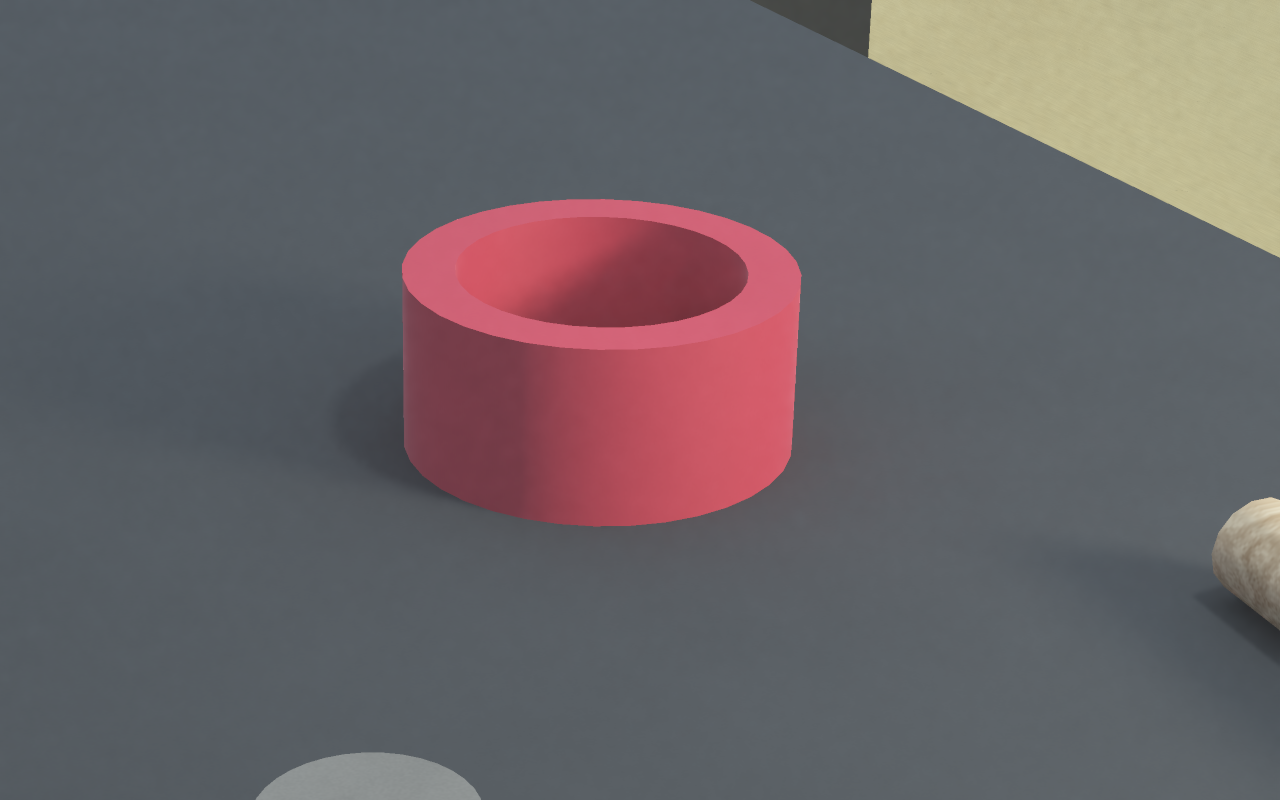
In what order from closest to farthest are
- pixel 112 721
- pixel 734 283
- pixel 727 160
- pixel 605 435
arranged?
pixel 112 721 < pixel 605 435 < pixel 734 283 < pixel 727 160

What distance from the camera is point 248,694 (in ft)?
1.964

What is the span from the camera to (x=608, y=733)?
588mm

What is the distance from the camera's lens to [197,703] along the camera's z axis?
59.5cm

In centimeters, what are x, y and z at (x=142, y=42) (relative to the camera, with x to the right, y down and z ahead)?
(-18.8, -13.5, 102.5)

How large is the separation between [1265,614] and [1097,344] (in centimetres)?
17.2

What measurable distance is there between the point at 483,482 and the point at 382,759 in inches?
6.21

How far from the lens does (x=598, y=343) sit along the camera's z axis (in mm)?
659

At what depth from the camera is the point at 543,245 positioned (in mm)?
737

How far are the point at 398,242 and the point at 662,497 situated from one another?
0.203 meters

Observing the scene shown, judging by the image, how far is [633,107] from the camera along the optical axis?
971mm

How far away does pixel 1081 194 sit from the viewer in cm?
90.2

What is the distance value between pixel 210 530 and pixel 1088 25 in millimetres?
2775

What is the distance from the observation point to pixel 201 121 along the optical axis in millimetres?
945

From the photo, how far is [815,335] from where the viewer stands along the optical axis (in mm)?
789

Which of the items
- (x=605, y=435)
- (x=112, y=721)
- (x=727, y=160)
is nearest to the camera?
(x=112, y=721)

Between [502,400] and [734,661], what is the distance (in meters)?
0.096

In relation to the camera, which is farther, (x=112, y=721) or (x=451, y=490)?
(x=451, y=490)

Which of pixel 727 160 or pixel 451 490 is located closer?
pixel 451 490

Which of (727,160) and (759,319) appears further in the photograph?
(727,160)

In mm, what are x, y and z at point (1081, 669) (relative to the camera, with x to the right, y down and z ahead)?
(101, 61, 618)

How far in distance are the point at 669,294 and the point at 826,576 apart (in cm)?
11.8

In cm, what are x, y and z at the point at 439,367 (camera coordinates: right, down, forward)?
(-5.0, -0.8, 67.8)
